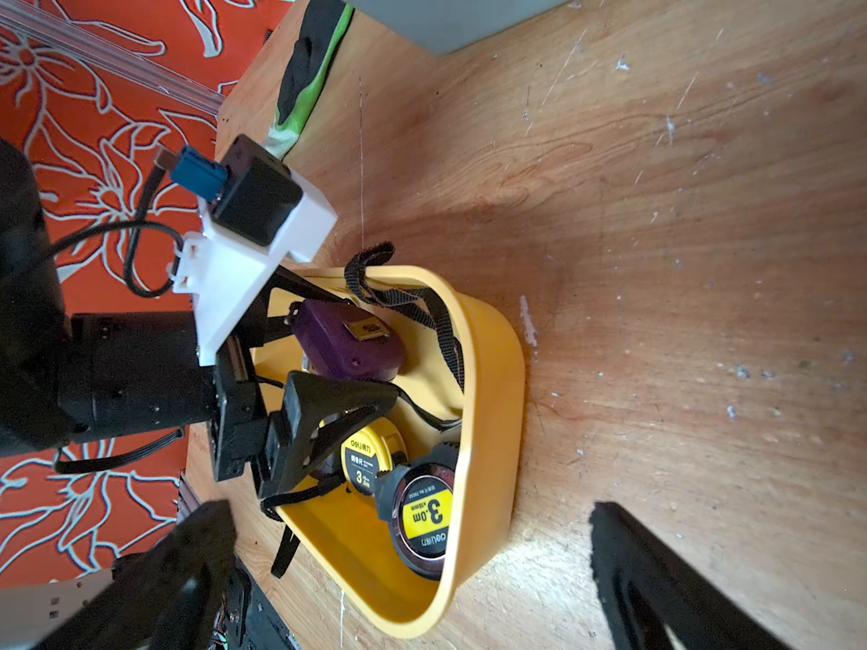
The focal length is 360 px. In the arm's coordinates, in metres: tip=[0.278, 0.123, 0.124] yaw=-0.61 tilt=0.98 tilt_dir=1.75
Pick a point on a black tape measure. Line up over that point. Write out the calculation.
Black tape measure: at (414, 491)
Spot straight below the gripper: (593, 461)
Offset right in the picture ~ -0.078 m
Offset up in the picture ~ -0.020 m
Picture right, in the arm's axes = (cos(yaw), sin(yaw)) = (cos(-0.61), sin(-0.61)) = (0.820, -0.573)
Picture up, in the arm's axes = (-sin(yaw), cos(yaw)) = (0.573, 0.820)
Move = offset right * picture right + offset up * picture up = -0.078 * (0.820, -0.573) + (-0.020) * (0.573, 0.820) = (-0.075, 0.028) m
New position = tip + move = (0.278, 0.123) + (-0.075, 0.028) = (0.203, 0.151) m
Length of the move = sqrt((-0.075)**2 + 0.028**2) = 0.080 m
Lined up before moving (within 0.02 m)? 0.080 >= 0.02, so no
